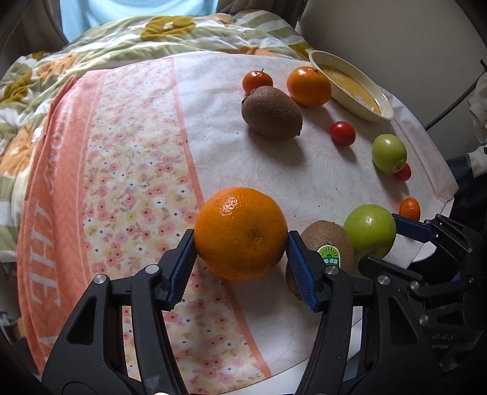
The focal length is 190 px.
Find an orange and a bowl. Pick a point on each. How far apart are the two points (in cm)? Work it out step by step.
Orange: pixel (240, 227), depth: about 9.2 cm
Bowl: pixel (354, 103), depth: about 22.0 cm
Offset in the image plane: about 21.7 cm
Depth offset = 22.0 - 9.2 = 12.8 cm
Distance = sqrt(offset in the image plane^2 + depth offset^2) = sqrt(21.7^2 + 12.8^2) = 25.2 cm
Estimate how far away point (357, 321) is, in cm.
11.4
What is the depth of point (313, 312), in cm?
11.9
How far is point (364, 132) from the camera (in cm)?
24.1
